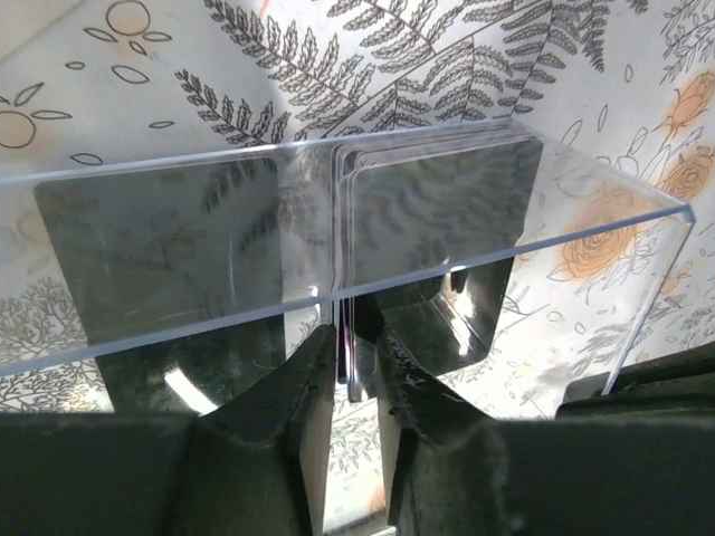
I need to know if the spot at pixel <644, 171> is closer than 8 centimetres to the camera. Format: JSON
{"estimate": false}
The spot at pixel <251, 399> or the spot at pixel <314, 141>, which one's closer? Format: JSON
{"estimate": "spot at pixel <251, 399>"}
Please estimate how far the spot at pixel <165, 210> lies from the spot at pixel <568, 29>. (Unit: centimetres) Format: JSON
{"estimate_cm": 12.1}
Find the difference in distance from the camera, the spot at pixel <474, 120> versus the spot at pixel <241, 112>. (Unit: centimetres) Format: JSON
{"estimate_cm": 2.7}
Let me know the depth of the spot at pixel <165, 210>. (Unit: centimetres) Format: JSON
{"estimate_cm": 11.0}
What's the depth to the spot at pixel <568, 29>? (Unit: centimetres) Format: JSON
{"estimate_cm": 13.7}
